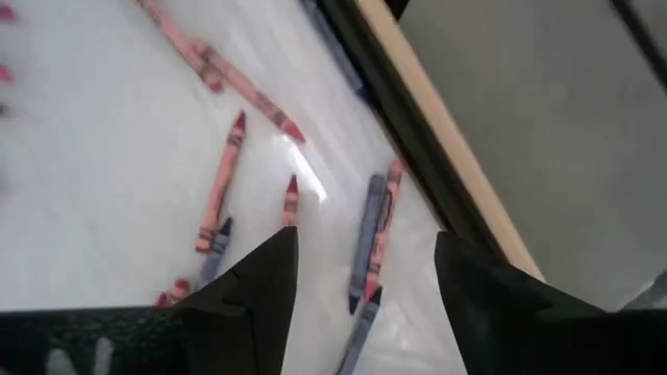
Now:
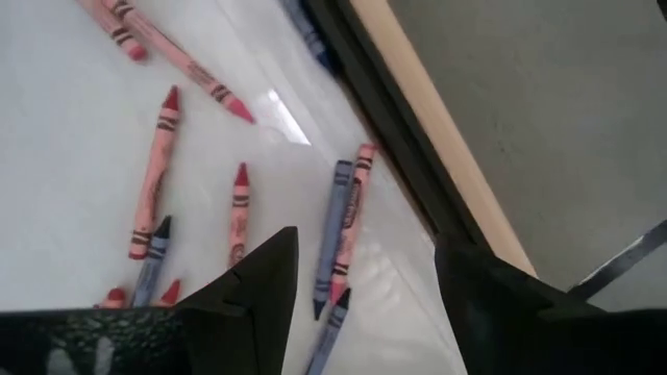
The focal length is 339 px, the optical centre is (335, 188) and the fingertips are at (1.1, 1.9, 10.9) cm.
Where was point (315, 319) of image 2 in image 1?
[350, 314]
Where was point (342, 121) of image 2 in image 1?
[376, 144]
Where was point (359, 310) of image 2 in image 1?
[389, 307]
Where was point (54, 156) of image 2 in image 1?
[140, 166]
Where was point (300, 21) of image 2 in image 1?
[344, 63]
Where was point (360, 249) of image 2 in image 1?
[391, 251]
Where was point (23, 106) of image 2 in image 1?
[120, 126]
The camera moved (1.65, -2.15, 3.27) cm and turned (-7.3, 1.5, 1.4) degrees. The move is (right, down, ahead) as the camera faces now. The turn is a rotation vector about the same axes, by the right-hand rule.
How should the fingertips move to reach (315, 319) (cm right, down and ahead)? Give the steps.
In image 1: (350, 314)
Lens distortion: small
Without the rotation = (350, 314) rotated by (7.3, -1.5, -1.4) degrees = (343, 266)
Parallax in y = 266 - 319 = -53 px
Pixels from centre = 266 - 188 = 78 px
Depth = (focal length · move down - pixels from centre · move ahead) / parallax = (339 · (-2.15) - 78 · 3.27) / (-53) = (-728.85 - 255.06) / (-53) = -983.91 / (-53) = 18.6 cm
Right of the camera = (x - centre x) · depth / focal length = (315 - 335) · 18.6 / 339 = -1.1 cm
Down from the camera = (y - centre y) · depth / focal length = (319 - 188) · 18.6 / 339 = 7.2 cm
Offset = (right, down, depth) - fingertips = (-1.1, 7.2, 18.6) - (1.1, 1.9, 10.9) = (-2.2, 5.3, 7.7) cm
Is that point where the fingertips would close? no
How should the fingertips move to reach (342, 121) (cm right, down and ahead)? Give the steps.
In image 1: (376, 144)
Lens distortion: small
Without the rotation = (376, 144) rotated by (7.3, -1.5, -1.4) degrees = (366, 98)
Parallax in x = 366 - 342 = 24 px
Pixels from centre = 366 - 335 = 31 px
Depth = (focal length · move right - pixels from centre · move ahead) / parallax = (339 · 1.65 - 31 · 3.27) / 24 = (559.35 - 101.37) / 24 = 457.98 / 24 = 19.1 cm
Right of the camera = (x - centre x) · depth / focal length = (342 - 335) · 19.1 / 339 = 0.4 cm
Down from the camera = (y - centre y) · depth / focal length = (121 - 188) · 19.1 / 339 = -3.8 cm
Offset = (right, down, depth) - fingertips = (0.4, -3.8, 19.1) - (1.1, 1.9, 10.9) = (-0.7, -5.7, 8.2) cm
Is that point where the fingertips would close? no
